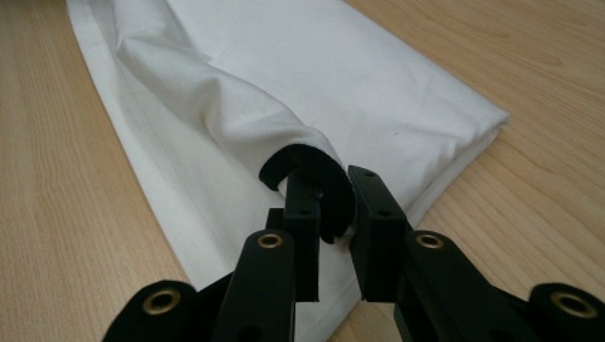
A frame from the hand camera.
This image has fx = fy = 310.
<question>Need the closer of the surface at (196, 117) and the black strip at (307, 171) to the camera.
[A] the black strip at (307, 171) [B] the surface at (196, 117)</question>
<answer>[A]</answer>
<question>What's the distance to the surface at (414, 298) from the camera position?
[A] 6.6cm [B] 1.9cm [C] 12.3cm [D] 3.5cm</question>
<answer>[A]</answer>
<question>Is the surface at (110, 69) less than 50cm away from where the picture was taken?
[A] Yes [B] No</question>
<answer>[A]</answer>
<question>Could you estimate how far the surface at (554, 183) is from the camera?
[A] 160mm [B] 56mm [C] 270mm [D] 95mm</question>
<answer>[A]</answer>
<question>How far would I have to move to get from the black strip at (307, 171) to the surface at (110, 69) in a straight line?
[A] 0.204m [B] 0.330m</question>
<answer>[A]</answer>
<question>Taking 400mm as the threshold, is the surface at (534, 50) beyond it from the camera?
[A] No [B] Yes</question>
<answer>[A]</answer>
